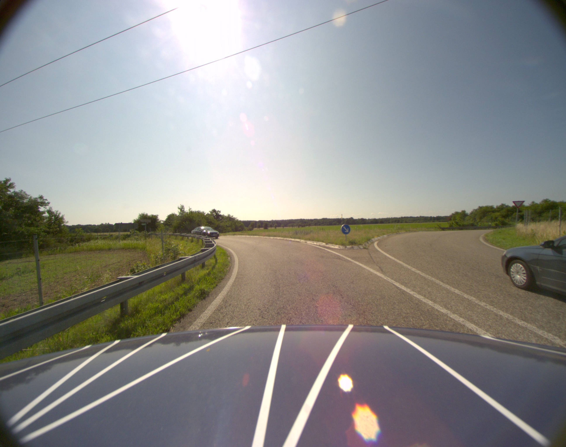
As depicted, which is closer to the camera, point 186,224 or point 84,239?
point 84,239

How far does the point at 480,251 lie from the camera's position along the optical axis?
31.0 feet

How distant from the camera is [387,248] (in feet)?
37.6

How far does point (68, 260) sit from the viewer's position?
1609 cm

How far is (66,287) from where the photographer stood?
8608 mm

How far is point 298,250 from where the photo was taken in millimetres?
11482

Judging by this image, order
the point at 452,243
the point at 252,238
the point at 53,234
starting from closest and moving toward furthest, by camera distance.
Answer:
the point at 452,243
the point at 252,238
the point at 53,234

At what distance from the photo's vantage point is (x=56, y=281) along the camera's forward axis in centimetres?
977

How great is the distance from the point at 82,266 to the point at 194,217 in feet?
129

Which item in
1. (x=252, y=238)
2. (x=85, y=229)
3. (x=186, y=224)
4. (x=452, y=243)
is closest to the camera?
(x=452, y=243)

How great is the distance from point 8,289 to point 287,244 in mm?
13551

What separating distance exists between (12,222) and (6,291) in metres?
17.1

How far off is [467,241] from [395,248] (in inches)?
247

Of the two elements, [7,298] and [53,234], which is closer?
[7,298]

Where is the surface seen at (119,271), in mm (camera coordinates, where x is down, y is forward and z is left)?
(2602, 11337, 9390)

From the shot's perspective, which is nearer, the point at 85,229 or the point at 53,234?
the point at 53,234

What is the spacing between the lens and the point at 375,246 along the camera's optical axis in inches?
481

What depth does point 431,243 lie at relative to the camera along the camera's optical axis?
41.7 feet

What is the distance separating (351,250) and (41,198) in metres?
29.5

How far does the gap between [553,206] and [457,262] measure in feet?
373

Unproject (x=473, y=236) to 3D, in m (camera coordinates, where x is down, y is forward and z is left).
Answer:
(0.93, 16.89, -16.07)

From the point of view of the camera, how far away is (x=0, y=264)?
14.9m

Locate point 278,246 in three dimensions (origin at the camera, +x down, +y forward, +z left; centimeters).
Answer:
(142, 1359, 42)
